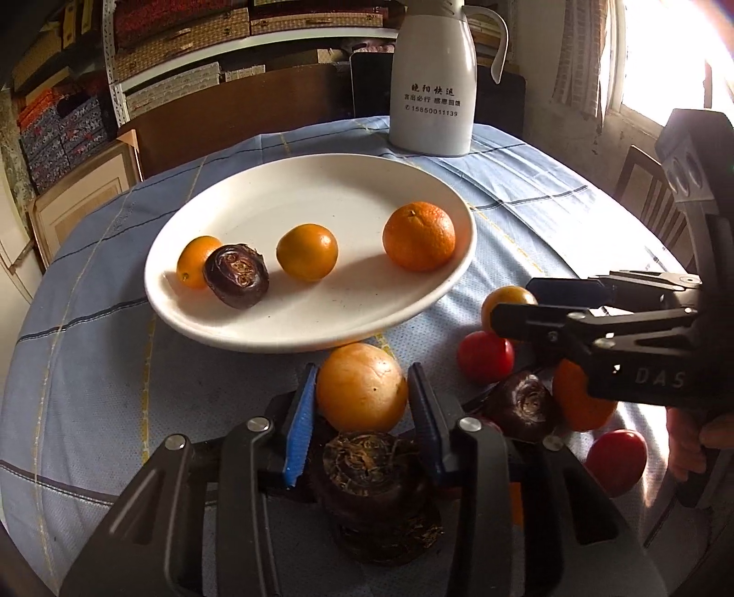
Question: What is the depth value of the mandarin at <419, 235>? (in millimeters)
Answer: 164

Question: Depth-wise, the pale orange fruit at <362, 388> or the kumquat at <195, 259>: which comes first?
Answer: pale orange fruit

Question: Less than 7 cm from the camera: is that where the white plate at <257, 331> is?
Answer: No

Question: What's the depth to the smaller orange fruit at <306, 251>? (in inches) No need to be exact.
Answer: 6

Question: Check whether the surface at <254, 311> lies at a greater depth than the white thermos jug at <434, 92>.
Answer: No

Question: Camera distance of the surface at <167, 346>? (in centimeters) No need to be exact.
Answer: 16

